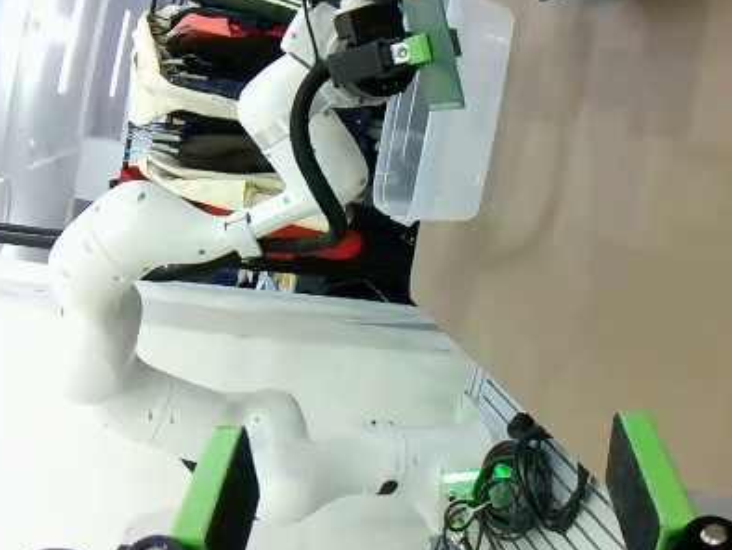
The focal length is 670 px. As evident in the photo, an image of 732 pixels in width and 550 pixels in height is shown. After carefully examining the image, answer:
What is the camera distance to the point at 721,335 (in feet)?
1.430

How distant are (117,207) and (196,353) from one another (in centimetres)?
128.7

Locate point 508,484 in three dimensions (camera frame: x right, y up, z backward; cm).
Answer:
(20.3, -30.7, -93.5)

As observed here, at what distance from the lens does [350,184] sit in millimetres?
737

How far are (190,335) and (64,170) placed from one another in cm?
384.1

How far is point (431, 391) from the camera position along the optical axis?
217.1 centimetres

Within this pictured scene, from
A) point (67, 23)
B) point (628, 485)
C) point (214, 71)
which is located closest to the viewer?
point (628, 485)

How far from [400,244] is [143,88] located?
98.4 cm

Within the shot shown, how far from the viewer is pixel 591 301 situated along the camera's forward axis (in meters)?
0.607

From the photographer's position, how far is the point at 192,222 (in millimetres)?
739

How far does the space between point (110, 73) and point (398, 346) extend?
4757mm

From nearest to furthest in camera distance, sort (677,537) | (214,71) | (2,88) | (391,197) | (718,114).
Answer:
1. (677,537)
2. (718,114)
3. (391,197)
4. (214,71)
5. (2,88)

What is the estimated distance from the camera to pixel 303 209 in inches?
27.91

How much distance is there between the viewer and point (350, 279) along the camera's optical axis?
2348 mm

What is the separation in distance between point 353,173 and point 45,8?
396.8 centimetres

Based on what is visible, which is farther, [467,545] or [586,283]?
[467,545]

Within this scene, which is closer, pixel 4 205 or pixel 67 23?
pixel 4 205

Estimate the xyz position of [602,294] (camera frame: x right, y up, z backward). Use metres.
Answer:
(0.217, -0.019, -0.592)

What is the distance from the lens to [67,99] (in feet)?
15.799

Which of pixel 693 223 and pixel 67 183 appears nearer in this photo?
pixel 693 223

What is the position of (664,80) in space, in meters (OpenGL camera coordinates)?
(0.258, 0.169, -0.529)

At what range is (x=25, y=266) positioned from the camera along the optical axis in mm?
2122

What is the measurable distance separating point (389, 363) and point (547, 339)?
1447 millimetres
